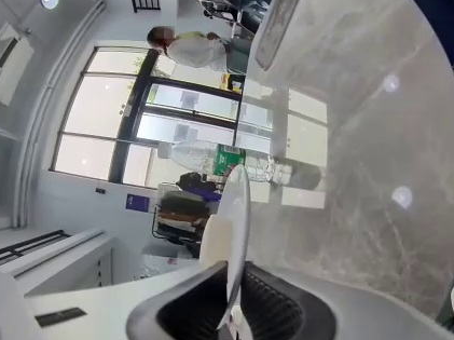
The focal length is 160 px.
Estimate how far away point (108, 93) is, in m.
3.027
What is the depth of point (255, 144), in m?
0.476
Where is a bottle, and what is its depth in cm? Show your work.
Position in the image: (203, 157)
Edge pixels: (215, 175), (221, 145)
Span in pixels = sqrt((221 - 215)^2 + (175 - 145)^2) = 31 px
True span ≈ 5.8 cm
Distance from the camera = focal length * true span / span in pixels = 160 * 5.8 / 31 = 29.9 cm
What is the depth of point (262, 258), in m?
0.322
